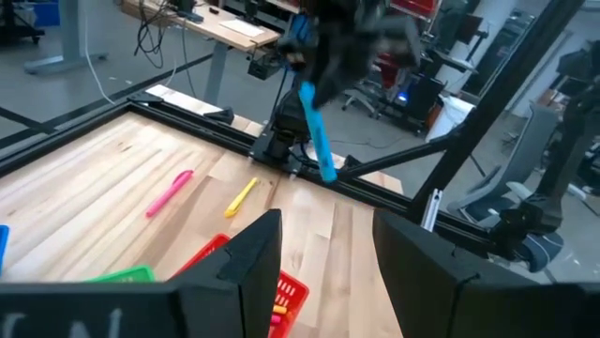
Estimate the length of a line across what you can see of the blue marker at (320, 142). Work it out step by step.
True size ≈ 12.1 cm
Edges: (304, 82), (331, 181)
Apparent size = √((331 − 304)² + (181 − 82)²) = 103 px
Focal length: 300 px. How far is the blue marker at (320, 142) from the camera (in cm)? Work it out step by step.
Depth = focal length × true size ÷ apparent size = 300 × 12.1 ÷ 103 = 35.2 cm
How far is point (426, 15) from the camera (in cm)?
381.4
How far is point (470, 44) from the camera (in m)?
3.46
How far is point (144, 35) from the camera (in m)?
1.93
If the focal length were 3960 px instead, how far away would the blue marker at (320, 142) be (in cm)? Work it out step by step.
Depth = focal length × true size ÷ apparent size = 3960 × 12.1 ÷ 103 = 465.2 cm
